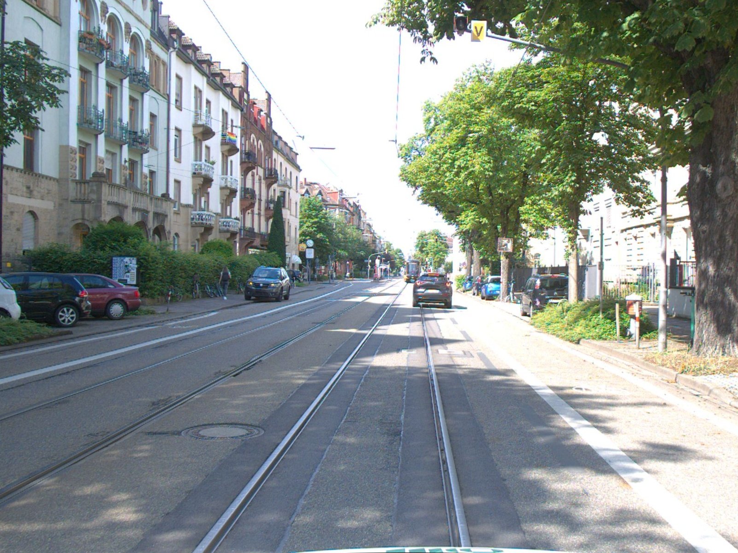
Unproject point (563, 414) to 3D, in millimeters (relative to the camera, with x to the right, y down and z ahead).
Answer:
(2188, 1483, 8273)

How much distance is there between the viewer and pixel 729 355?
12078 mm

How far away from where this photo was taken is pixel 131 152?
4330cm

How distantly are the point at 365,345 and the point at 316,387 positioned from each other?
599cm

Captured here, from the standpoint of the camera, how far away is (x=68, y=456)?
250 inches

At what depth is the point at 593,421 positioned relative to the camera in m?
8.03

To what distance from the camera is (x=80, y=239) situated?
3726cm

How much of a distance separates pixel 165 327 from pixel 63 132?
1885 centimetres

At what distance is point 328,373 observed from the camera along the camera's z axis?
11.4 metres

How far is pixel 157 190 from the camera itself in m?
48.9

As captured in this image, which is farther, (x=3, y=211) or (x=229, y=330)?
(x=3, y=211)

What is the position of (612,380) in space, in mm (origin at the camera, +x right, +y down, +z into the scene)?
(3770, 1545, 11378)

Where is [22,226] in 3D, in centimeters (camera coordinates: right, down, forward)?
(-1478, -204, 3261)

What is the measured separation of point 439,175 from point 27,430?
3907 cm

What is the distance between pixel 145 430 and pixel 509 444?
3.48 m

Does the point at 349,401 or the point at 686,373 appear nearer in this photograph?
the point at 349,401

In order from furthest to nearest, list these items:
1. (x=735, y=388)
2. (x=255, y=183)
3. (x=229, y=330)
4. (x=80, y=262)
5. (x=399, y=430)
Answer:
(x=255, y=183)
(x=80, y=262)
(x=229, y=330)
(x=735, y=388)
(x=399, y=430)

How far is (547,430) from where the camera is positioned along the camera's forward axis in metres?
7.51

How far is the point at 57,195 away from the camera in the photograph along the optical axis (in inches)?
1404

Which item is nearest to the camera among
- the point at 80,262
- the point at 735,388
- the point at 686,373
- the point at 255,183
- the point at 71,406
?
the point at 71,406

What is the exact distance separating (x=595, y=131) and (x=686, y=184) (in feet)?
30.8

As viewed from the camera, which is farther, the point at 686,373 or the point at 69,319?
the point at 69,319

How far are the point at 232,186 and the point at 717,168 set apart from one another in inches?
2351
